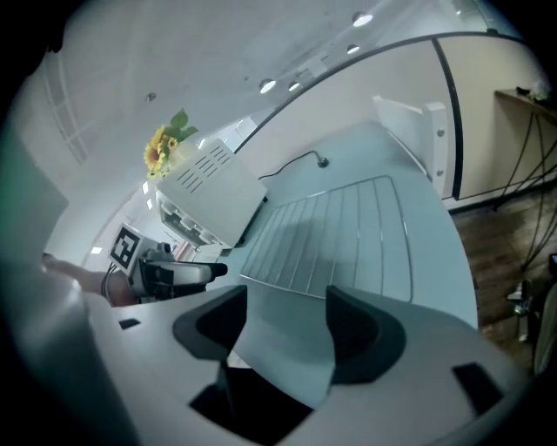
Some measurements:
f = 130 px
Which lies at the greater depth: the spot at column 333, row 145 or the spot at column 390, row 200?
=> spot at column 333, row 145
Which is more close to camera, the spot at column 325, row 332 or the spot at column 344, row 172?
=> spot at column 325, row 332
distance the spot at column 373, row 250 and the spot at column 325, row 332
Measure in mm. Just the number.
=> 116
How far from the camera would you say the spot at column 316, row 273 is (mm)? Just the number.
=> 179
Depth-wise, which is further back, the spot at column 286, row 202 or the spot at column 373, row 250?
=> spot at column 286, row 202
